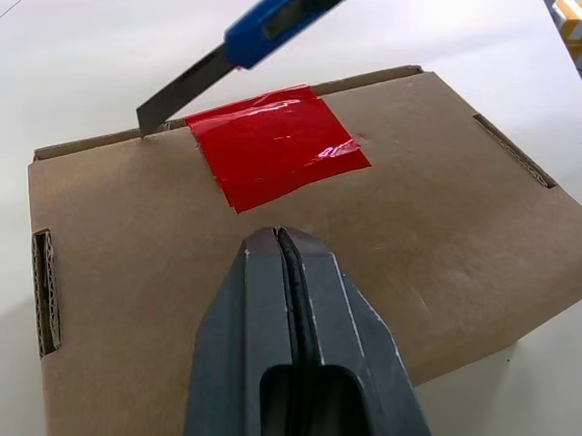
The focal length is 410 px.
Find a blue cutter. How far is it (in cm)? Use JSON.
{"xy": [306, 1], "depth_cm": 10.3}
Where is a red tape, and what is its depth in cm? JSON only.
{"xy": [275, 143], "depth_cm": 13.6}
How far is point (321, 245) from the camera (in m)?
0.087
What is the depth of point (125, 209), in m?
0.119
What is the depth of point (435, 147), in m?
0.135
